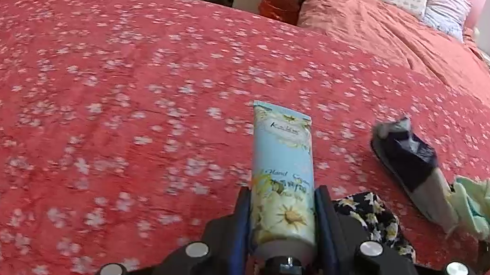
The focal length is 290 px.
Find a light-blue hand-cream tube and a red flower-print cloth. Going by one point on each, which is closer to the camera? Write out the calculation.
Light-blue hand-cream tube: at (282, 190), depth ≈ 10.7 cm
Red flower-print cloth: at (83, 120), depth ≈ 17.2 cm
Comparison: 10.7 < 17.2
Closer: light-blue hand-cream tube
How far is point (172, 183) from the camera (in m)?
0.17
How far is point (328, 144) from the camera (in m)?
0.24
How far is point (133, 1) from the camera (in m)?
0.32
